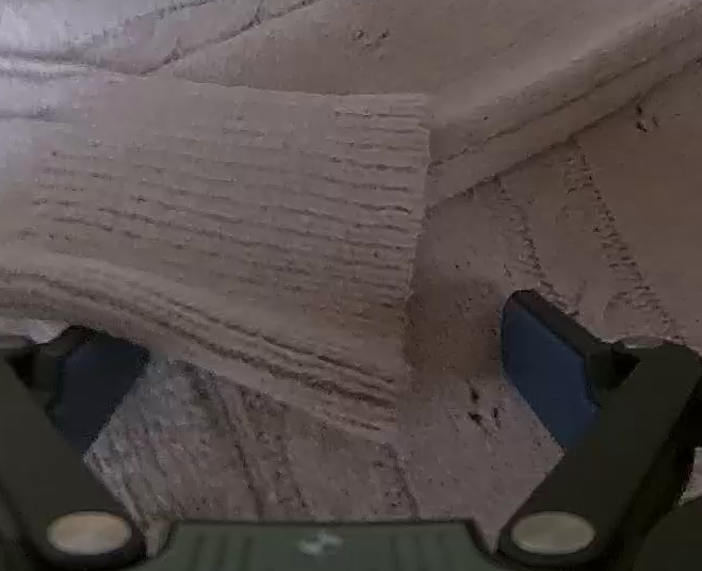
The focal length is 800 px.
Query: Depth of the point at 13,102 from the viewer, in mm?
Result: 176 millimeters
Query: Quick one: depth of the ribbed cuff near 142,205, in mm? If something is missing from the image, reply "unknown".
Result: 157 millimeters
